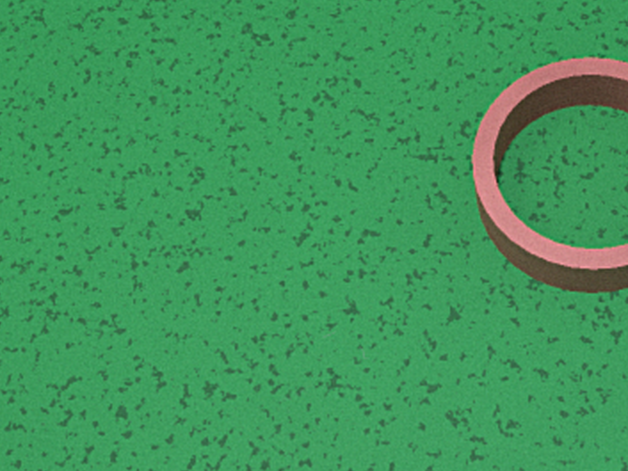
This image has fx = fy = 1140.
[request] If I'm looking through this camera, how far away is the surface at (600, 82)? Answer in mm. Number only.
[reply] 447
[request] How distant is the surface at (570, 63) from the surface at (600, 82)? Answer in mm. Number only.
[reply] 15
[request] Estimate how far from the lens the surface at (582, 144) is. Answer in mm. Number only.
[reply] 457
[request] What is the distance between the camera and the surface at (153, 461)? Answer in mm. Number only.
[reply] 437
